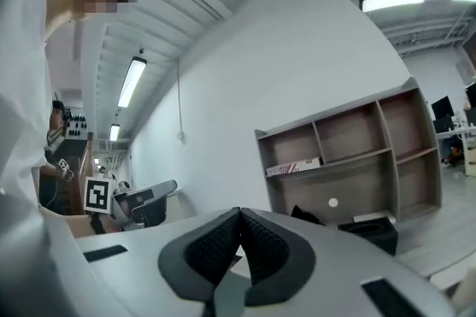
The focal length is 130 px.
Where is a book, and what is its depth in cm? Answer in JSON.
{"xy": [295, 165], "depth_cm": 55.7}
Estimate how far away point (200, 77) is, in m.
1.298
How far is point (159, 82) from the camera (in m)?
2.065
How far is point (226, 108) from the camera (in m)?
1.055
